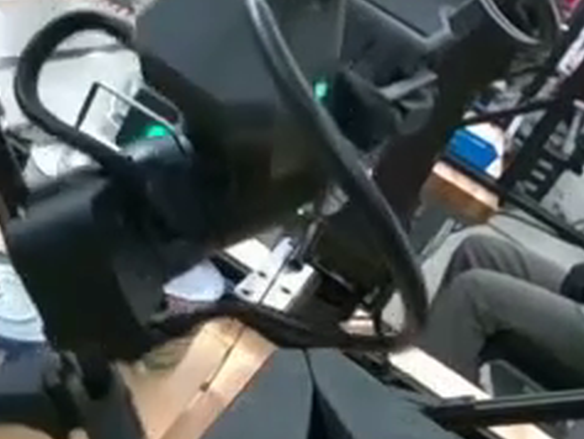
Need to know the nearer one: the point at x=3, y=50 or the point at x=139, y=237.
It looks like the point at x=139, y=237 is nearer.

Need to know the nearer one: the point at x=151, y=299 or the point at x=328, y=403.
It looks like the point at x=328, y=403 is nearer.

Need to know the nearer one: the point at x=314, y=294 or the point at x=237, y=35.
It looks like the point at x=237, y=35 is nearer.

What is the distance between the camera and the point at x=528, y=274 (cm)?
Approximately 210.0 cm.

